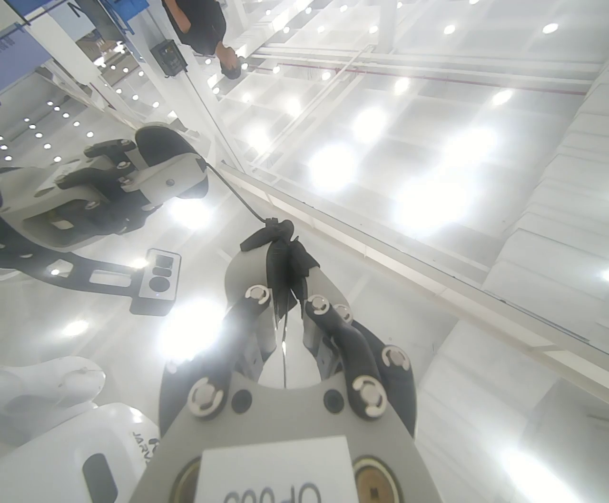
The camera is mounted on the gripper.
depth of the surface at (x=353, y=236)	18.6 feet.
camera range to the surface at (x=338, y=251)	22.9 feet.
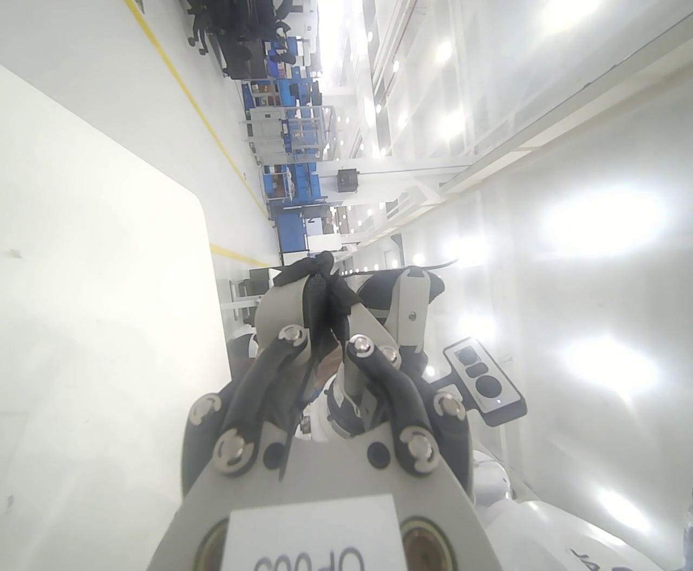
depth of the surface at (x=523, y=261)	20.8 feet.
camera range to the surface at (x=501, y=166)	20.5 feet.
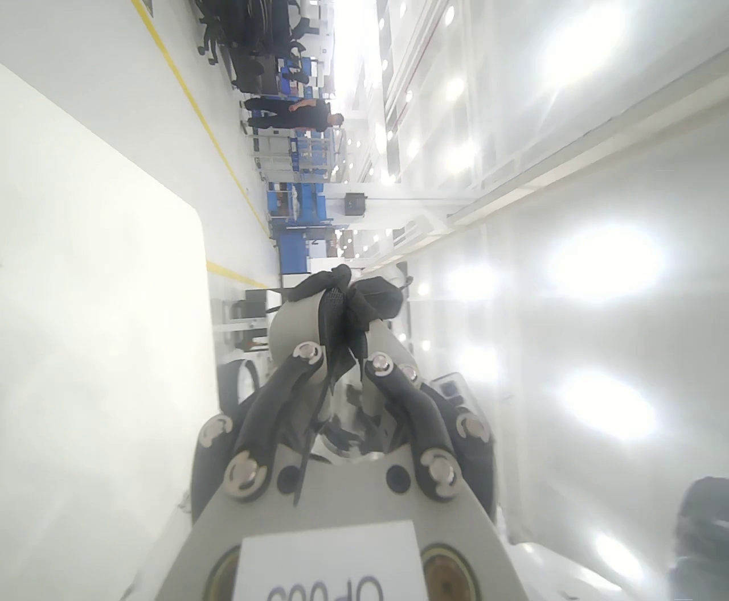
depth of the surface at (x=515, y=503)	24.6 feet.
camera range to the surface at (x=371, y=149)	27.9 feet.
